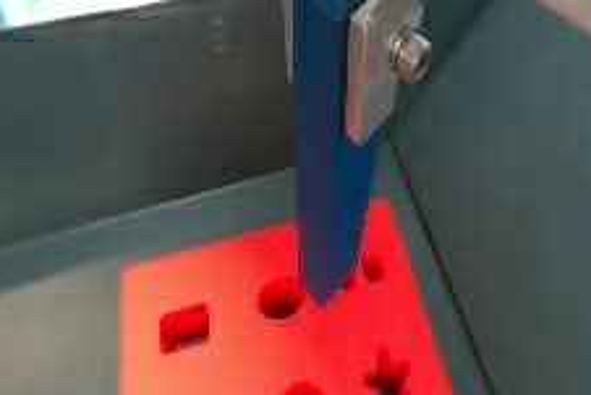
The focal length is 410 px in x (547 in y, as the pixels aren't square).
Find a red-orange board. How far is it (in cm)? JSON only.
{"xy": [234, 388], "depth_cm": 28.9}
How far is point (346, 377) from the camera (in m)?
0.298
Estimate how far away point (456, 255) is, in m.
0.389
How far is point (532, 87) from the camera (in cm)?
36.6
